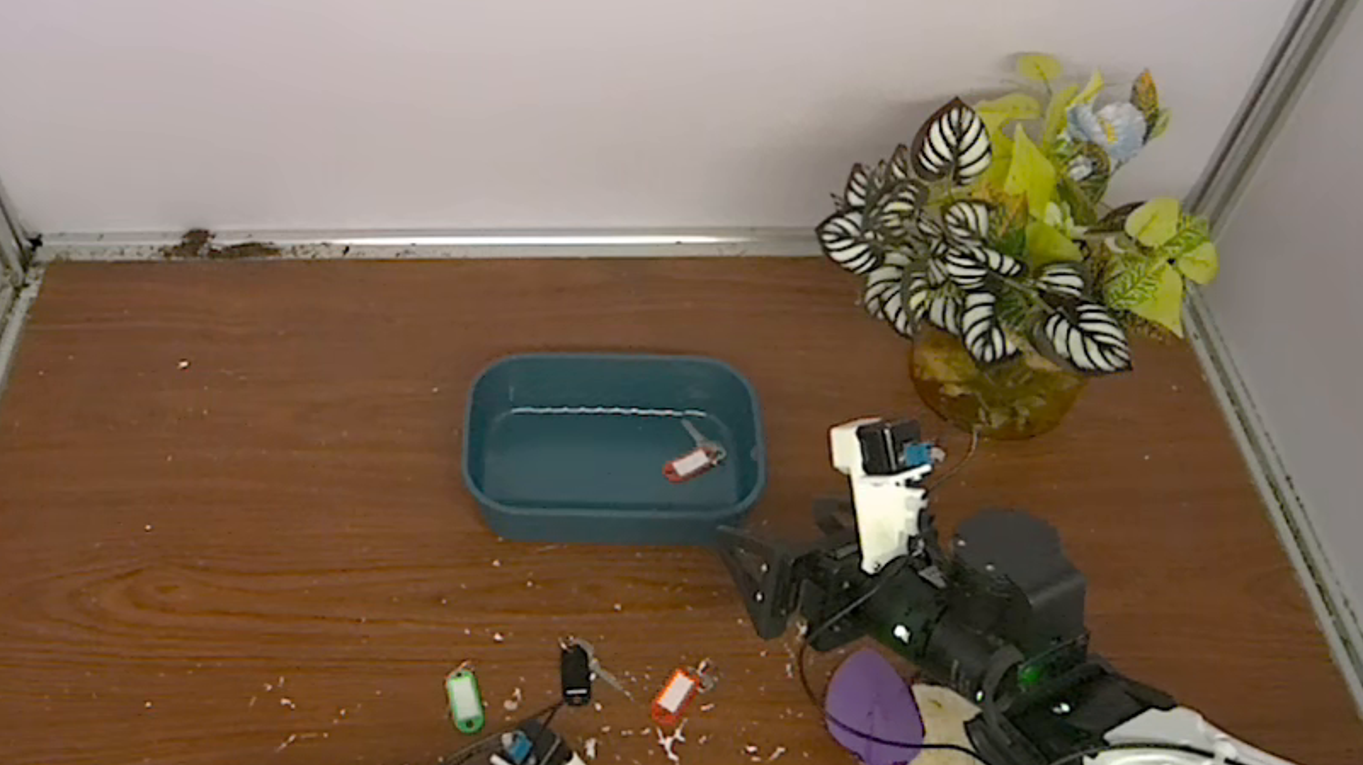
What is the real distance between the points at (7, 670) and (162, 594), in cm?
12.8
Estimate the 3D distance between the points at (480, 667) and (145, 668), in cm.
26.2
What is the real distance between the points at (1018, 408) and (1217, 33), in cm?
37.7
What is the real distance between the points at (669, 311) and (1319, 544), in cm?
60.5
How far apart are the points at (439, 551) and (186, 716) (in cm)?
23.2
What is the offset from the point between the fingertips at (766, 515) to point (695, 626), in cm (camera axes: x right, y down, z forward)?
-3.2, 10.4, 12.6
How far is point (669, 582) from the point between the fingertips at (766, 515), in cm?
17.3
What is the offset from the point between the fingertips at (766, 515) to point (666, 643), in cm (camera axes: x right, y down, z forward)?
-5.6, 11.6, 11.6
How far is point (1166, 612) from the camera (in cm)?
99.0
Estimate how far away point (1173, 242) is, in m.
0.92
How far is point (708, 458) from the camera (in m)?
1.07
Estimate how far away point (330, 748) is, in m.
0.92
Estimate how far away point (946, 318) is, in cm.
95.3
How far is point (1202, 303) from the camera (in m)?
1.26
